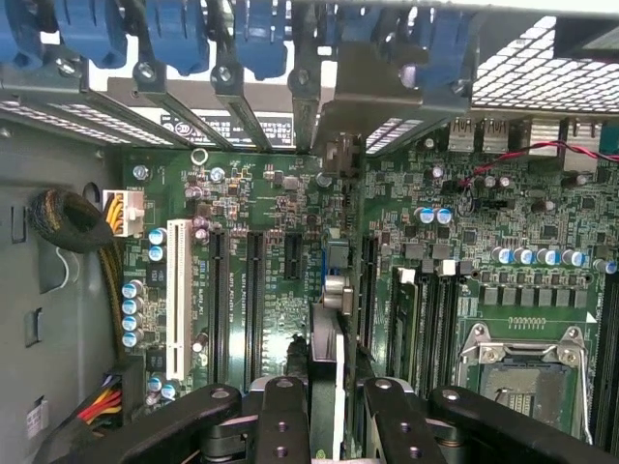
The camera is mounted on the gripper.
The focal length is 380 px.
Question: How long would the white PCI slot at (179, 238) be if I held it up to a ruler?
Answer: 9 cm

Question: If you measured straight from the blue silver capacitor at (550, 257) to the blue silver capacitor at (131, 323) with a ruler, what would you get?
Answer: 23 cm

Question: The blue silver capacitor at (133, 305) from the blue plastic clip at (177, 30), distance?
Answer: 16 cm

